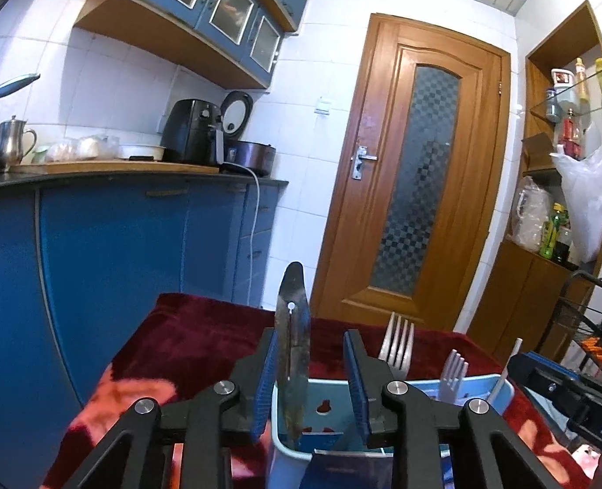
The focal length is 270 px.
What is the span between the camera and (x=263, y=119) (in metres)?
1.429

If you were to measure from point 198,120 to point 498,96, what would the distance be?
152.2 cm

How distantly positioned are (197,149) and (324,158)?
679 mm

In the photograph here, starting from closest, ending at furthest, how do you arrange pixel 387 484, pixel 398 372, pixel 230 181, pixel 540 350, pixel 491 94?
pixel 387 484 → pixel 398 372 → pixel 540 350 → pixel 230 181 → pixel 491 94

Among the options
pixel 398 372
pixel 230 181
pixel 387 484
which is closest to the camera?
pixel 387 484

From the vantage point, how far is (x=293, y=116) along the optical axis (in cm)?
138.5

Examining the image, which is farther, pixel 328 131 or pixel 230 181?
pixel 328 131

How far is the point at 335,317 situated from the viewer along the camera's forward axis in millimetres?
1487

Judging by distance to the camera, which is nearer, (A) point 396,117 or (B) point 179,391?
(B) point 179,391

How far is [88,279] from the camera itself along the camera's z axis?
44.9 cm

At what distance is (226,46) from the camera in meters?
0.897

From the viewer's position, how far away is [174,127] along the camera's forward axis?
3.072 ft

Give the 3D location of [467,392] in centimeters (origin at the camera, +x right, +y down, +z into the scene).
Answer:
(13.5, 11.9, 16.5)

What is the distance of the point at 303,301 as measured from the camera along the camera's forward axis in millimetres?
150

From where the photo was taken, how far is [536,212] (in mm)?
854

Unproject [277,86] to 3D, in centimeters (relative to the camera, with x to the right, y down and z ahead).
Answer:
(-14.6, -92.1, 137.3)

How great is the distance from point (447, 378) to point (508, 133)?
5.080 feet

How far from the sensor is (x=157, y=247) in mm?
665

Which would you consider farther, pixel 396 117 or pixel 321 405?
pixel 396 117

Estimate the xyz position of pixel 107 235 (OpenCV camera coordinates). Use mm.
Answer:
(-428, -28, 486)

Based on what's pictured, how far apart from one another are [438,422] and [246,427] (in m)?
0.056

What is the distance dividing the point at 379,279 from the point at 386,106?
0.926 metres

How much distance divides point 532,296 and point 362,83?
127.9 centimetres
